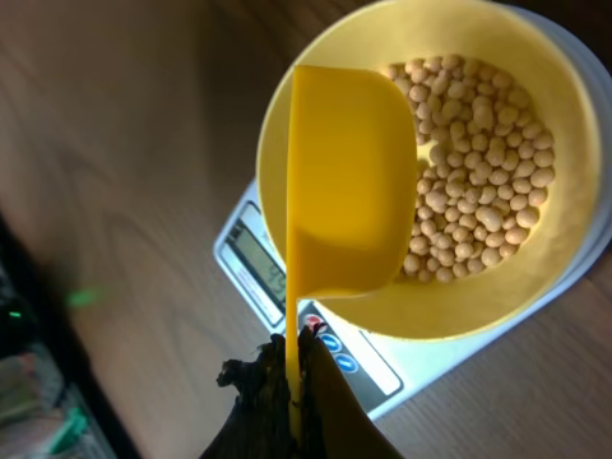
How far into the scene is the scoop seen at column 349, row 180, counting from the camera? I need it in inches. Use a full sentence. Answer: The depth of the scoop seen at column 349, row 180 is 3.9 inches.
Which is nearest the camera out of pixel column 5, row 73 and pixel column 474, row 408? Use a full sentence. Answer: Between pixel column 474, row 408 and pixel column 5, row 73, the nearer to the camera turns out to be pixel column 474, row 408.
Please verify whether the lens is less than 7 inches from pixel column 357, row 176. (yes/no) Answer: yes
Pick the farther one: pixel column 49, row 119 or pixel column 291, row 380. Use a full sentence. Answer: Of pixel column 49, row 119 and pixel column 291, row 380, the more distant from the viewpoint is pixel column 49, row 119.
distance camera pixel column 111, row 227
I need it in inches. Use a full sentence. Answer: Pixel column 111, row 227 lies at roughly 15.1 inches from the camera.
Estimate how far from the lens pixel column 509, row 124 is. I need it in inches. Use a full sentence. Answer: The z-distance from the camera to pixel column 509, row 124 is 6.2 inches.
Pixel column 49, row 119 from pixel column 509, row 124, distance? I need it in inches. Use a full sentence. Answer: The distance of pixel column 49, row 119 from pixel column 509, row 124 is about 17.6 inches.
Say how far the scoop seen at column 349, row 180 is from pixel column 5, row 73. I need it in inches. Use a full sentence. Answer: In the real scene, the scoop seen at column 349, row 180 and pixel column 5, row 73 are separated by 21.5 inches, point to point.
